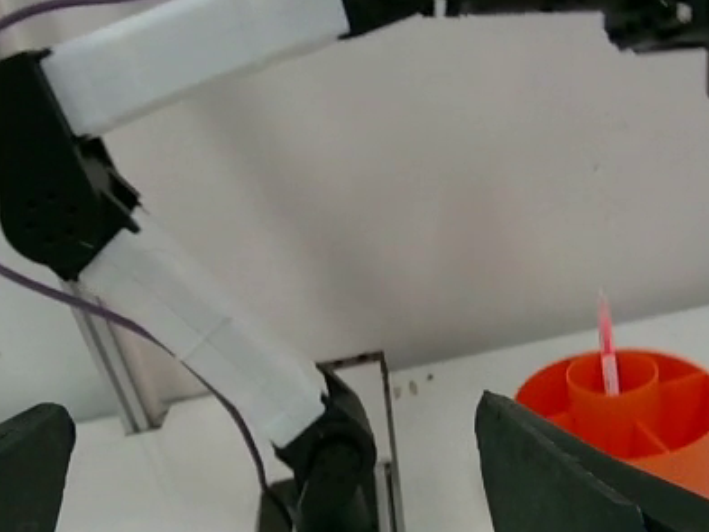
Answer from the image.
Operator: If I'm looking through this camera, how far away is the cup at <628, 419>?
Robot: 50.3cm
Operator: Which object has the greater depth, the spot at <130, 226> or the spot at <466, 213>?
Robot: The spot at <466, 213>
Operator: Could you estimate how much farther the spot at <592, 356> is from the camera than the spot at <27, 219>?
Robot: 12.9cm
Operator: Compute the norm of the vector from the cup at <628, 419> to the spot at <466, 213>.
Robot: 35.4cm
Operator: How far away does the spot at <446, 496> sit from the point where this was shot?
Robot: 61.2cm
